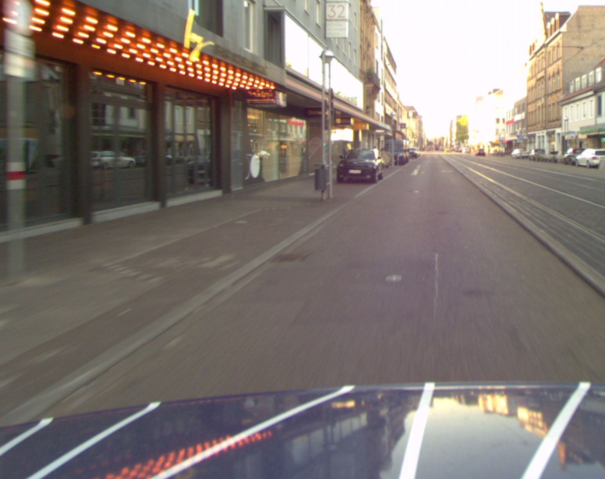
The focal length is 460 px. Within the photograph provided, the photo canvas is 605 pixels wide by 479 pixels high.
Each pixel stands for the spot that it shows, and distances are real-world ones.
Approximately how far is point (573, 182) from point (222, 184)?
538 inches

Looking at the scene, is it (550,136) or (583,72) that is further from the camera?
(550,136)

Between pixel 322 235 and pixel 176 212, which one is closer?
pixel 322 235

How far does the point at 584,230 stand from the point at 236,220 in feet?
24.6

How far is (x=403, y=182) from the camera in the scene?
21.2 meters

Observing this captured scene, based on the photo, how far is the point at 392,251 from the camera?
7547 millimetres

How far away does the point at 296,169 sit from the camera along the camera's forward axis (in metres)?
24.0

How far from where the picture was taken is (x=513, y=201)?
1182 centimetres

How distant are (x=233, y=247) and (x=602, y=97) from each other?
4266 centimetres

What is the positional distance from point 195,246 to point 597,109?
144 feet

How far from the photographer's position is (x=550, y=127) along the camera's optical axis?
55.6 m

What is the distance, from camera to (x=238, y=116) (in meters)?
15.9

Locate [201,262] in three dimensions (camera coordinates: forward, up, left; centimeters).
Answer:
(763, -28, 138)

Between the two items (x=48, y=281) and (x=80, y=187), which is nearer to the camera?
(x=48, y=281)

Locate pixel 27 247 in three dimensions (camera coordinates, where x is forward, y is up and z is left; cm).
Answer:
(899, 0, 418)

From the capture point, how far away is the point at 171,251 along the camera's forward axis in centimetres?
845

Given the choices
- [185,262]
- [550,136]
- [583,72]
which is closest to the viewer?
[185,262]

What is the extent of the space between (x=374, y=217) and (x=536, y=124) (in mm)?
65537

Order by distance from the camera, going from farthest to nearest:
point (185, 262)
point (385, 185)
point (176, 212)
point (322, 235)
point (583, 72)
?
point (583, 72)
point (385, 185)
point (176, 212)
point (322, 235)
point (185, 262)

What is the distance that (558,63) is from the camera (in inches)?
1984

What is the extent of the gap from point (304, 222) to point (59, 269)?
4757mm

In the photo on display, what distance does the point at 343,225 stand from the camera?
34.1ft

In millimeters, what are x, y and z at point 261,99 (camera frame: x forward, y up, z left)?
(15213, 4531, 1269)
